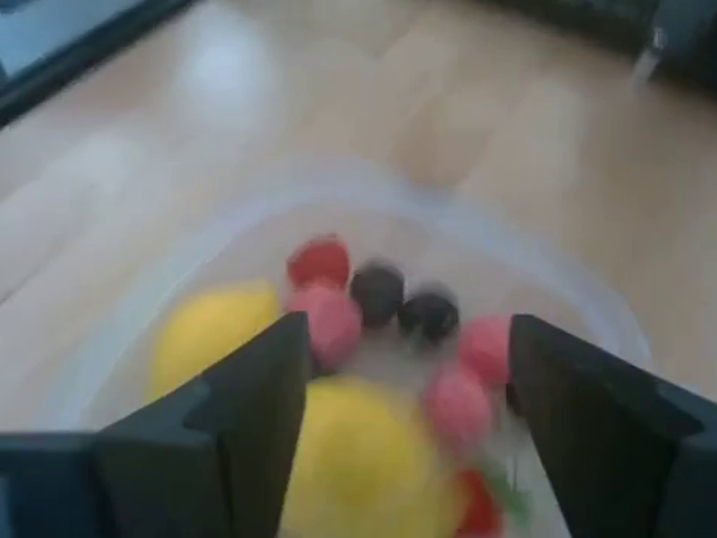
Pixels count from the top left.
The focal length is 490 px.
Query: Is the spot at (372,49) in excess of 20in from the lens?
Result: No.
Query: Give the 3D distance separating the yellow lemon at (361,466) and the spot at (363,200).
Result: Roughly 16cm in a straight line.
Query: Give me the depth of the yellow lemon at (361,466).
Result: Depth: 14cm.
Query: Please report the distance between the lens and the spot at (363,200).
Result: Estimated at 26cm.
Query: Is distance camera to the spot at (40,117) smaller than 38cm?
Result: Yes.
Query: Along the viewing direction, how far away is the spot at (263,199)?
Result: Its depth is about 26cm.
